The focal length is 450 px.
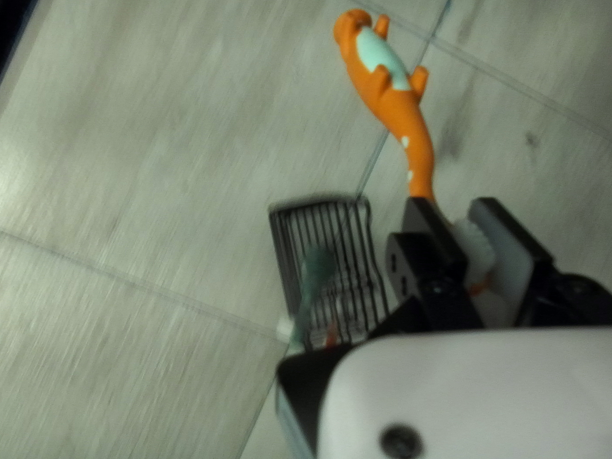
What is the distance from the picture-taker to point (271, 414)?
42.0 cm

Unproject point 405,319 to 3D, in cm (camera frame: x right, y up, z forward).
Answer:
(2.4, -2.2, 11.6)

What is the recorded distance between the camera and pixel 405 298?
128 millimetres

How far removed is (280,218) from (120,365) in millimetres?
187

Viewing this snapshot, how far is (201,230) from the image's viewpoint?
388mm

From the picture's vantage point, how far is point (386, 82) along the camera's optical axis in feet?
0.600

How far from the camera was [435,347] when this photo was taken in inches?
3.26

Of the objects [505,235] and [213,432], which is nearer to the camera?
[505,235]

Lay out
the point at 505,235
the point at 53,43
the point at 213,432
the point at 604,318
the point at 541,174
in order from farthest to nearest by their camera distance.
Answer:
the point at 541,174 → the point at 213,432 → the point at 53,43 → the point at 505,235 → the point at 604,318

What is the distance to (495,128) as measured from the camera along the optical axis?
0.437 meters

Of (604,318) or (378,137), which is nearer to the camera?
(604,318)

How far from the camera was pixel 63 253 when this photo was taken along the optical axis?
366 mm

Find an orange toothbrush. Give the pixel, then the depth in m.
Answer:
(409, 128), 0.173 m

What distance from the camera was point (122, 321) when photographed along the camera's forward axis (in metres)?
0.382

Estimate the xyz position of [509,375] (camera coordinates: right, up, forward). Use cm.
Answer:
(3.3, -2.4, 7.8)

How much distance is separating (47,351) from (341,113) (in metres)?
0.323

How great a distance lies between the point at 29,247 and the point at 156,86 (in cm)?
16.7

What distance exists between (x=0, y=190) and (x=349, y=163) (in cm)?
29.1
